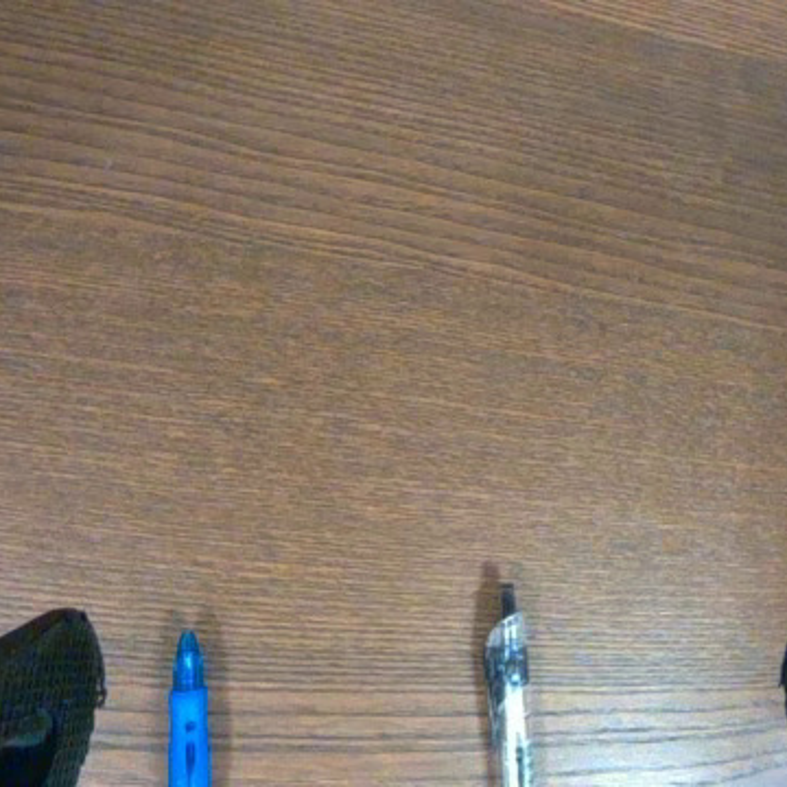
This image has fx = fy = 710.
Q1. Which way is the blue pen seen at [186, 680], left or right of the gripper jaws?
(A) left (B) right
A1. (A) left

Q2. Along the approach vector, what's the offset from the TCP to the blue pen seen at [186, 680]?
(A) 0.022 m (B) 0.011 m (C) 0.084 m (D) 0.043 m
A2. (C) 0.084 m

